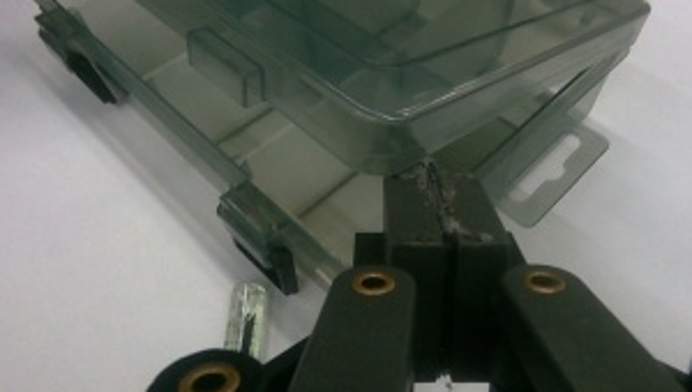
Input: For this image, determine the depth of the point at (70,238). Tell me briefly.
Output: Maybe 178 mm.
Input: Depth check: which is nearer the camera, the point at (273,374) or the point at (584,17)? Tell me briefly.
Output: the point at (273,374)
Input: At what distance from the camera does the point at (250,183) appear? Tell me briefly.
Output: Somewhere near 139 mm.
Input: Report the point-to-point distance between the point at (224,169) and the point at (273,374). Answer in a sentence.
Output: That's roughly 88 mm.
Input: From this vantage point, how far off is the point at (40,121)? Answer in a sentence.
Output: It's roughly 213 mm from the lens.
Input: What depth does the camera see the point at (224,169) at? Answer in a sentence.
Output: The depth is 142 mm.
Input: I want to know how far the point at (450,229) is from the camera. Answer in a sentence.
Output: I'd say 84 mm.
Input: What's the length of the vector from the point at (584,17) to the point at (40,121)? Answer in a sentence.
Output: I get 209 mm.
